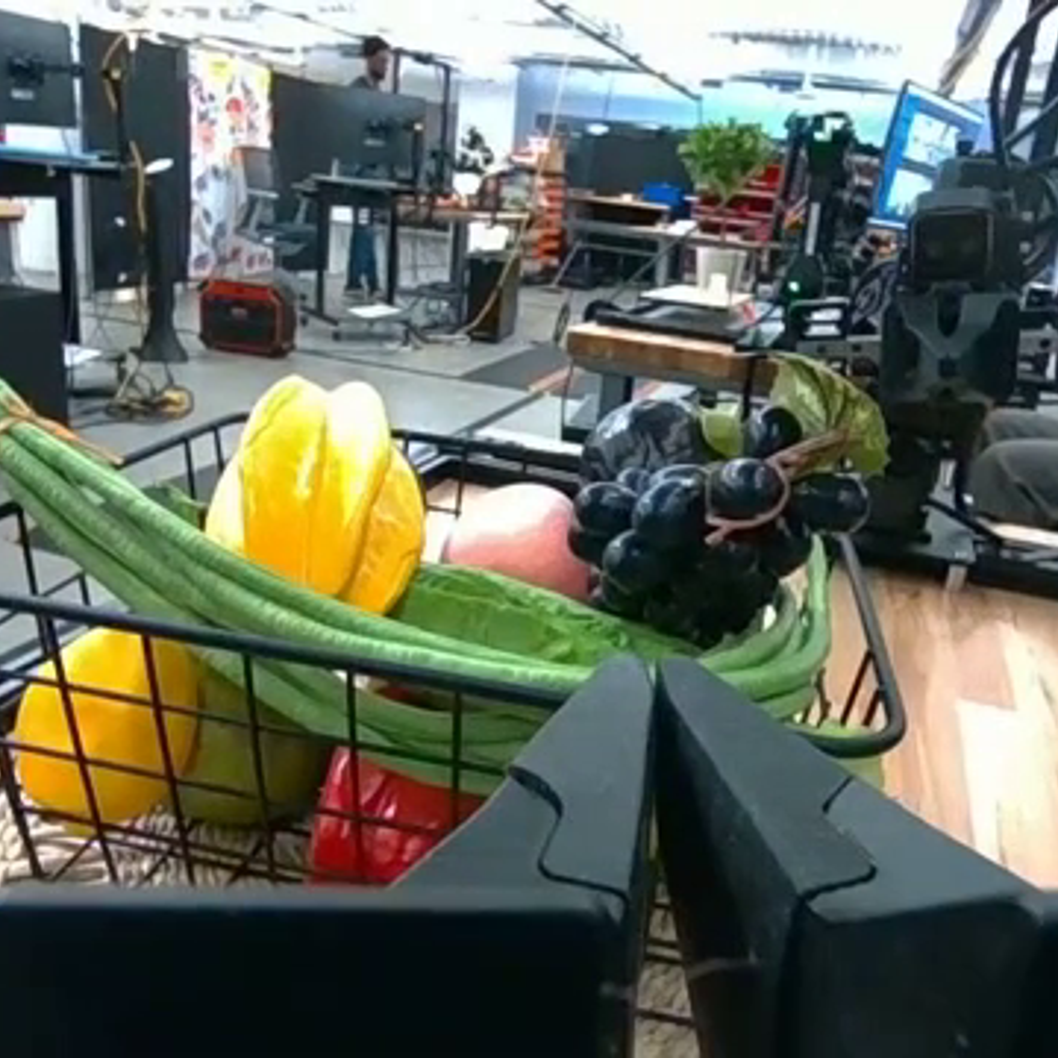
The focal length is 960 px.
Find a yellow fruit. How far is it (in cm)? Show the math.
Location: (107, 662)
Edges: (21, 707), (191, 743)
Apparent span = √((191 - 21)² + (743 - 707)²) = 174 px
Physical span ≈ 6.2 cm
Distance = focal length · physical span / apparent span = 960 · 6.2 / 174 = 34.2 cm
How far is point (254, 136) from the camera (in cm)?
521.7
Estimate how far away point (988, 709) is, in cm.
54.0
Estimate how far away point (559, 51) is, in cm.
509.8
